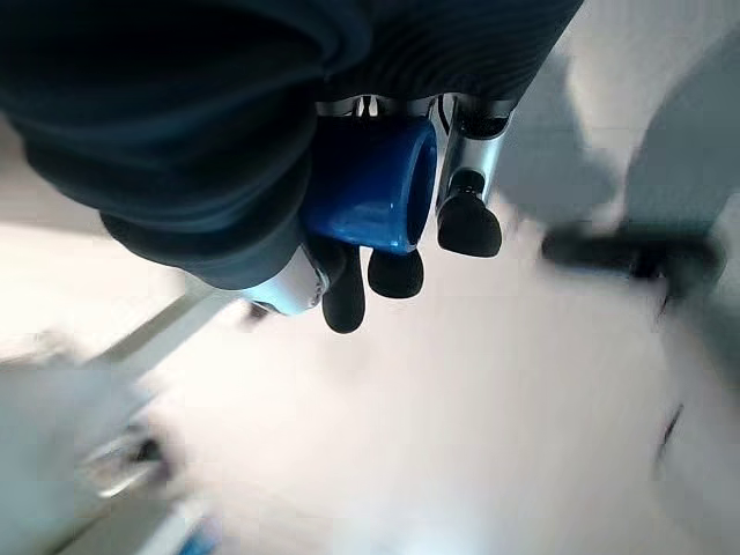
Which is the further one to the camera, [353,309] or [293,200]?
[353,309]

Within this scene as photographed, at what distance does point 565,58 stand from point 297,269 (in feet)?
1.384

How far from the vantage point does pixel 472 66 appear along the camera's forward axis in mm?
85

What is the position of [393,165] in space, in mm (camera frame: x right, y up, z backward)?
(10, 32, -91)

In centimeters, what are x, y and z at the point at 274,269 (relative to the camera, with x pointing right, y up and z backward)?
(-1.8, 0.6, -8.4)

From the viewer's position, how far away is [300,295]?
0.101 meters

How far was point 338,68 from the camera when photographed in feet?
0.212

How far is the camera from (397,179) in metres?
0.090

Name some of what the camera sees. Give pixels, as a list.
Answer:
- blue cylinder [372, 190]

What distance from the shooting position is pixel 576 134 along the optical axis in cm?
40.0

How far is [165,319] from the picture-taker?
426 millimetres

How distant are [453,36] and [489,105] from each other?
3.5 cm

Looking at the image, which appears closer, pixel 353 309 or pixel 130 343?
pixel 353 309

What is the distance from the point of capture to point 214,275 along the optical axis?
0.265 feet

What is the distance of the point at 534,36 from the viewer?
7.6 cm

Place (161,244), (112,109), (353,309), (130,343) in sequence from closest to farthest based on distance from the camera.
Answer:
(112,109)
(161,244)
(353,309)
(130,343)

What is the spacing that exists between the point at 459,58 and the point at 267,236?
0.059 meters

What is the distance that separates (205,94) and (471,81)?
0.237 ft
